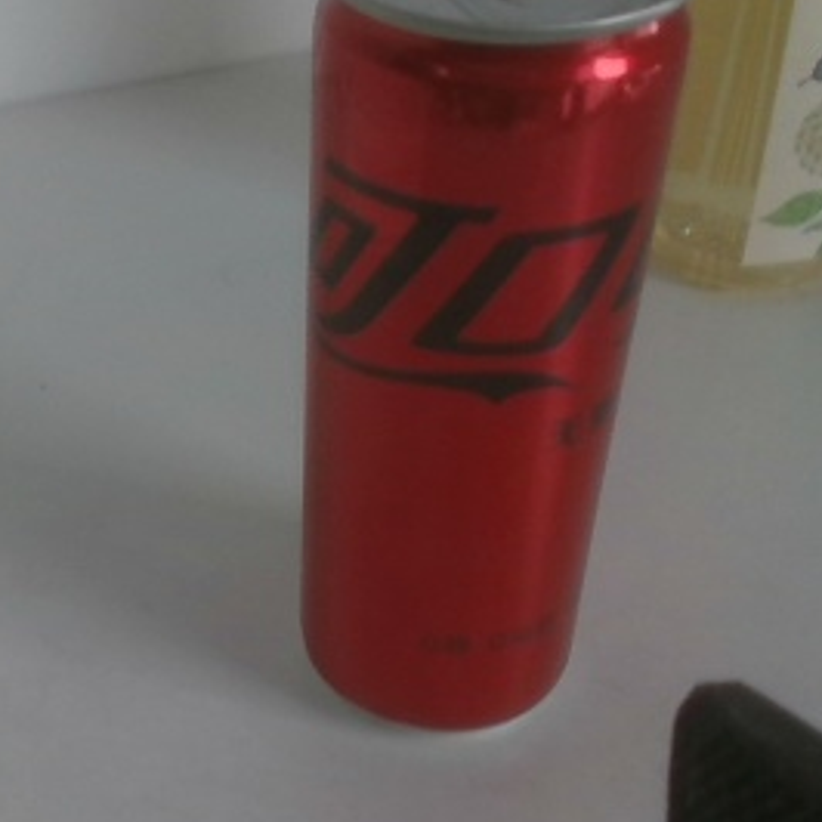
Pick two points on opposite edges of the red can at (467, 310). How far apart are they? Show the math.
Real span ≈ 5.1 cm
Endpoints: (311, 300), (635, 321)
Span in pixels = √((635 - 311)² + (321 - 300)²) = 325 px
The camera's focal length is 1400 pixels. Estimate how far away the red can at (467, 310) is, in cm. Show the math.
Distance from the camera = focal length · real span / span in pixels = 1400 · 5.1 / 325 = 22.0 cm
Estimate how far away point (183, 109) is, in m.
0.530
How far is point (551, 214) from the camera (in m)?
0.196
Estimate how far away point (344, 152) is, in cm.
20.2
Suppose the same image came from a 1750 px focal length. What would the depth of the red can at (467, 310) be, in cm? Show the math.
Distance from the camera = focal length · real span / span in pixels = 1750 · 5.1 / 325 = 27.5 cm
